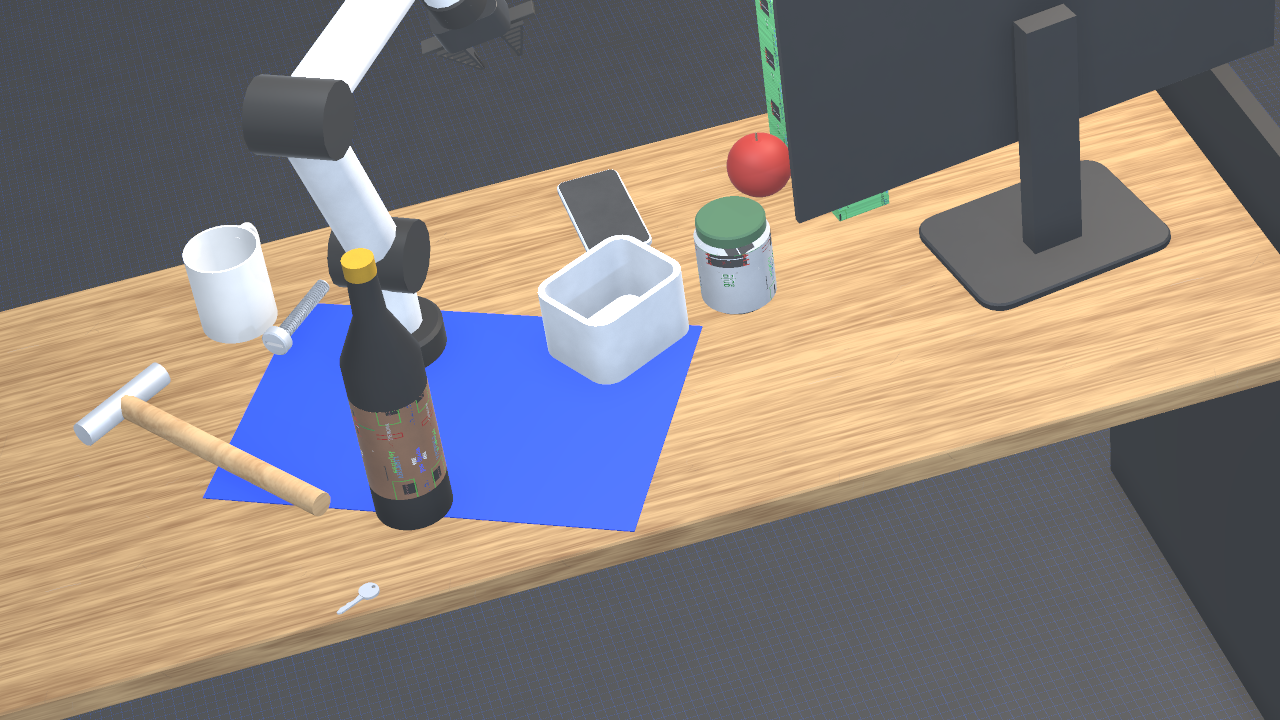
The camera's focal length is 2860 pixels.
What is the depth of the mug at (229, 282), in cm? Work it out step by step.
Physical size ≈ 12.3 cm
Opposite edges: (216, 227), (244, 341)
Size in pixels = √((244 - 216)² + (341 - 227)²) = 117 px
Depth = focal length × physical size / size in pixels = 2860 × 12.3 / 117 = 300.7 cm
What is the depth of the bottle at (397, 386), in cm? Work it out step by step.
Physical size ≈ 7.4 cm
Opposite edges: (348, 398), (427, 379)
Size in pixels = √((427 - 348)² + (398 - 379)²) = 81 px
Depth = focal length × physical size / size in pixels = 2860 × 7.4 / 81 = 261.3 cm
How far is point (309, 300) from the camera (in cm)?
298.1
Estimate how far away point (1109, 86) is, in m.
2.864
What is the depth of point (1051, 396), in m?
2.763
